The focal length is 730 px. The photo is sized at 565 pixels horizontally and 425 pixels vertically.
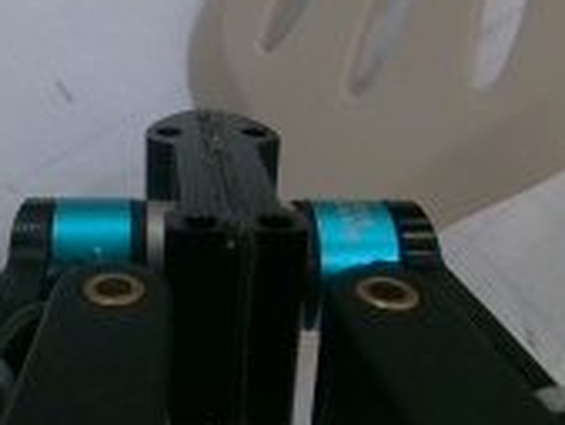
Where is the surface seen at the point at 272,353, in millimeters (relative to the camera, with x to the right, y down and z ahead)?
(-1, 14, 78)

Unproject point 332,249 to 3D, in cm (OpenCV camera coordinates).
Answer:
(0.5, 0.4, 8.1)

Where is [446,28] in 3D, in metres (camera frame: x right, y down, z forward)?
(0.028, -0.032, 0.131)

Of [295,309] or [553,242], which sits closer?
[295,309]

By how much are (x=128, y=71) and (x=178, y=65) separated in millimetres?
11

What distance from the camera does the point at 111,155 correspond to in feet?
0.437

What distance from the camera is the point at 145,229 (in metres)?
0.077

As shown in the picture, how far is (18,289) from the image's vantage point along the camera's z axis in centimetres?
7.2

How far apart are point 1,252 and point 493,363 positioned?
0.083m

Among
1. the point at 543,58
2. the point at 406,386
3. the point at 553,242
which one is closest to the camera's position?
the point at 406,386

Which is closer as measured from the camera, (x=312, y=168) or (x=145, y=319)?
(x=145, y=319)

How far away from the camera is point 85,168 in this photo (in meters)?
0.130

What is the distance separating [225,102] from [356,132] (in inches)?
1.33

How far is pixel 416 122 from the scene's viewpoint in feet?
0.392

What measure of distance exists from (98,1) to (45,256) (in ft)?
0.301

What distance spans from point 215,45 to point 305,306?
82 millimetres

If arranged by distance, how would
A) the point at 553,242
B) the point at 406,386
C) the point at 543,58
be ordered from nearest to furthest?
1. the point at 406,386
2. the point at 543,58
3. the point at 553,242

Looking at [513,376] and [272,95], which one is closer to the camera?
[513,376]

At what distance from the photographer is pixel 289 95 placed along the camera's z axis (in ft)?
0.425

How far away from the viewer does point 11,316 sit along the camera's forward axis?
70 mm

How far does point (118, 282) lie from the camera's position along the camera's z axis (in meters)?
0.068

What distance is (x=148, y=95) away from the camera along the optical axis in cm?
14.2

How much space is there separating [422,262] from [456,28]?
0.203ft
